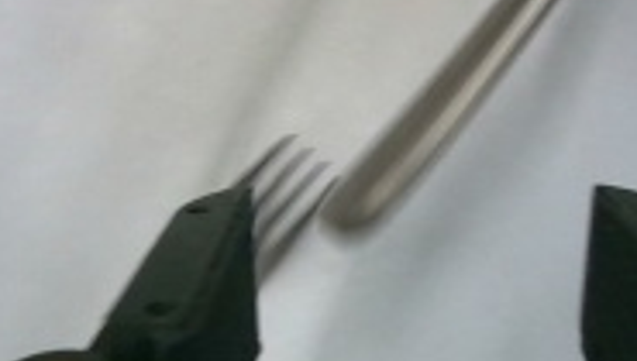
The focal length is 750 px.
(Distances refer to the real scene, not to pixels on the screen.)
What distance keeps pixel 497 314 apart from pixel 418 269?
0.026m

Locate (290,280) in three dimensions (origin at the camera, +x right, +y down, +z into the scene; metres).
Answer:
(-0.007, 0.027, 0.203)

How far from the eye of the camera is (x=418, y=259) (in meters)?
0.208

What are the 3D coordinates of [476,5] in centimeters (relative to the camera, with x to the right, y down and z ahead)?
(4.6, -5.1, 21.6)

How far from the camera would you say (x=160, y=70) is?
0.671 feet

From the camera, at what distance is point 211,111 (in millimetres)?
205

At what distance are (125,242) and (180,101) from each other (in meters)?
0.040

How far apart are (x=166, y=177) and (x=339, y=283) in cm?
5.5

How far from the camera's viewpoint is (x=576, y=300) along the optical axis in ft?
0.694

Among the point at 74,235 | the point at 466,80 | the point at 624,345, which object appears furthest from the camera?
the point at 74,235

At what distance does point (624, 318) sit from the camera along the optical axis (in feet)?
0.301

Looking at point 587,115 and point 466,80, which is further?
point 587,115

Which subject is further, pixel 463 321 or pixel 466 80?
pixel 463 321

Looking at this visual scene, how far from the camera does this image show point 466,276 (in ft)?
0.685

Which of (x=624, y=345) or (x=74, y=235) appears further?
(x=74, y=235)

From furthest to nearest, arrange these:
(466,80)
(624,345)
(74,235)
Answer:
(74,235), (466,80), (624,345)

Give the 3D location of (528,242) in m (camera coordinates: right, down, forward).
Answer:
(0.060, 0.018, 0.211)

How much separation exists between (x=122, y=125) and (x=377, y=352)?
9.2 cm

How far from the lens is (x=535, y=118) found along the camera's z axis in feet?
0.704

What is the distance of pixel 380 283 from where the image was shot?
20.6cm

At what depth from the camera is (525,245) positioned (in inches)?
8.31

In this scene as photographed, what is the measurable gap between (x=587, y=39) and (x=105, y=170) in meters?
0.143

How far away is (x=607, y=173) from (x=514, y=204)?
30 millimetres
